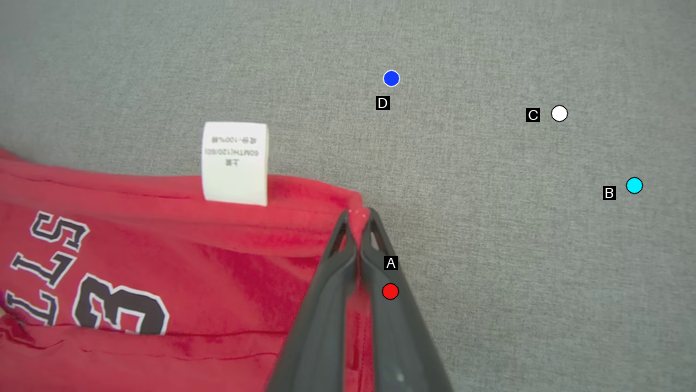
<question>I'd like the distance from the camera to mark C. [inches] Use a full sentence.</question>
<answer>The distance between the lens and mark C is 6.7 inches.</answer>
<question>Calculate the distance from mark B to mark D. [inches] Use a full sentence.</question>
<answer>The estimated distance from mark D to mark B is 6.6 inches.</answer>
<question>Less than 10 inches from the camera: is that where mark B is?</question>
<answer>Yes</answer>
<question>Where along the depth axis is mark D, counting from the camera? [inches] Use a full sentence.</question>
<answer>Judging by eye, mark D is 7.5 inches from the camera.</answer>
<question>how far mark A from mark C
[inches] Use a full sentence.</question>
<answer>The estimated distance from mark C to mark A is 7.1 inches.</answer>
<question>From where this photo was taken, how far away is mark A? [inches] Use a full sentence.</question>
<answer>The image puts mark A at a depth of 2.7 inches.</answer>
